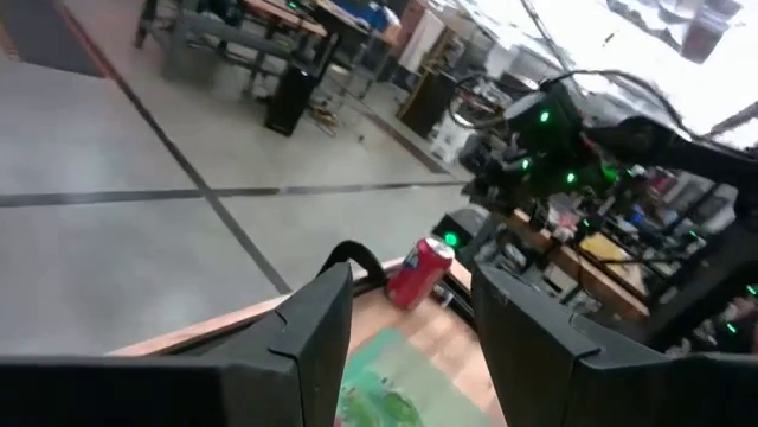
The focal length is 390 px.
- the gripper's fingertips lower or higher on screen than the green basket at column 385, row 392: Higher
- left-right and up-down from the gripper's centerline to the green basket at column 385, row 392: Left 0 inches; down 12 inches
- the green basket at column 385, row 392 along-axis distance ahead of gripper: 11 inches
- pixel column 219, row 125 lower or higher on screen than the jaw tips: Higher
